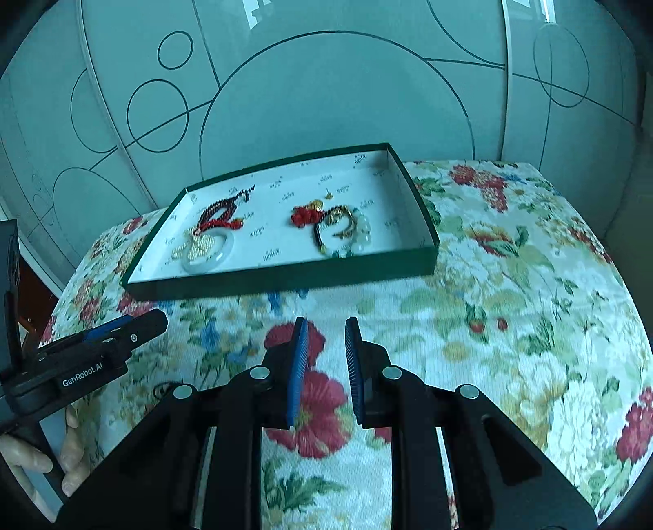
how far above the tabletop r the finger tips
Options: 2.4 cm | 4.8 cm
4.8 cm
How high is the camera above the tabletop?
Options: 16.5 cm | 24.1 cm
16.5 cm
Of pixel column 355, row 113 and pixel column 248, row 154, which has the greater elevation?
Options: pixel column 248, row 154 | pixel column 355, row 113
pixel column 355, row 113
